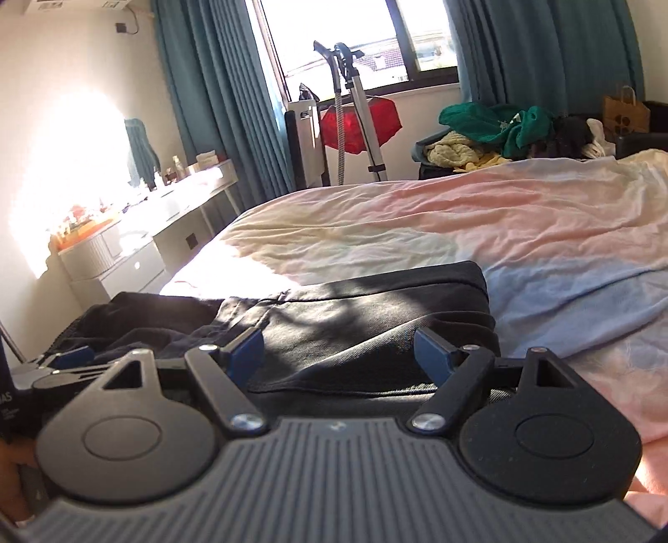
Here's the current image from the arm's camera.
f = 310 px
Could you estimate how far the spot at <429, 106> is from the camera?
The spot at <429, 106> sits about 161.2 cm away.

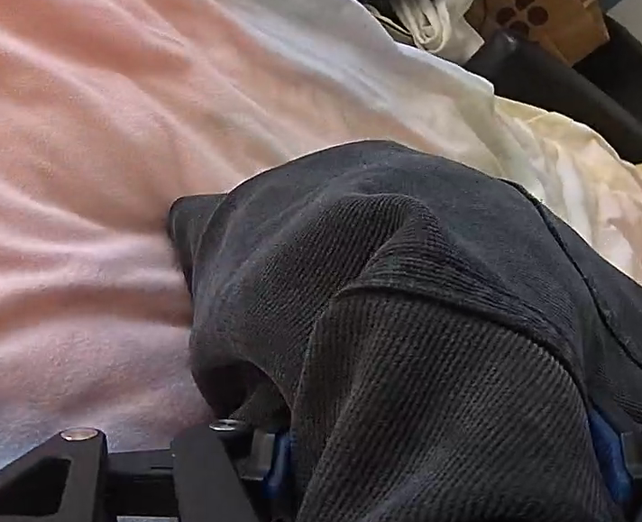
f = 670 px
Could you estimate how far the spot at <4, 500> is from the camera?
The spot at <4, 500> sits about 8.5 cm away.

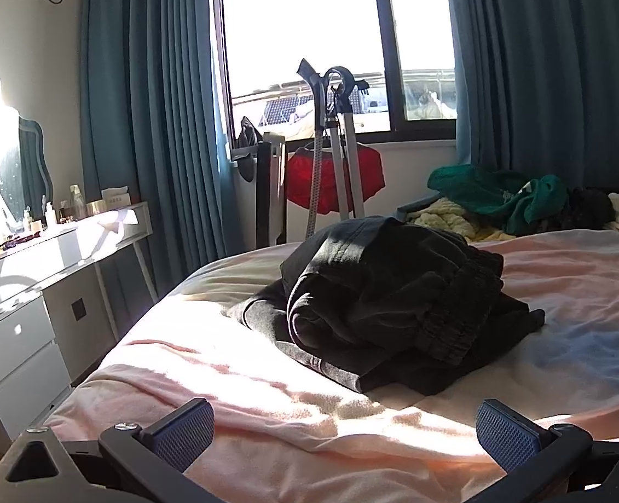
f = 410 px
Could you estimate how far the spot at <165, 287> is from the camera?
The spot at <165, 287> sits about 200.4 cm away.

